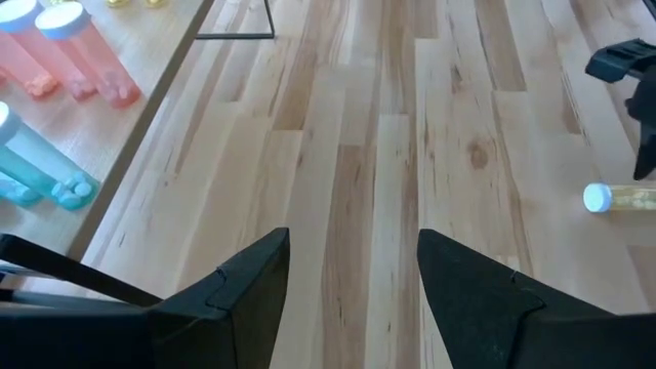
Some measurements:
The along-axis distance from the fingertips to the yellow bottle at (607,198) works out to 17.6 cm.
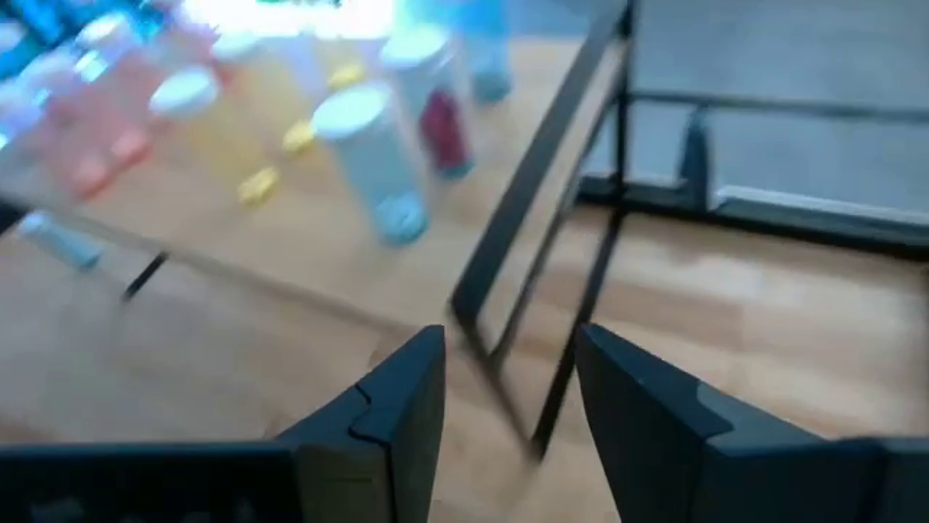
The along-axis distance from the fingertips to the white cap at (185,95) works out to 11.1 cm.
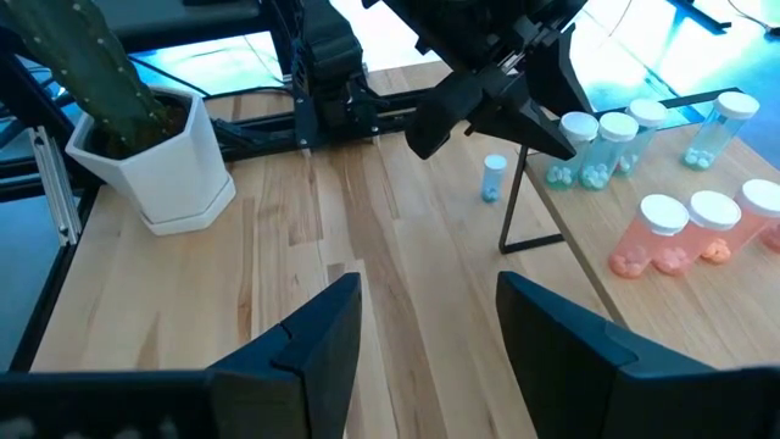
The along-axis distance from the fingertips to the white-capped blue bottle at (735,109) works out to 20.8 cm.
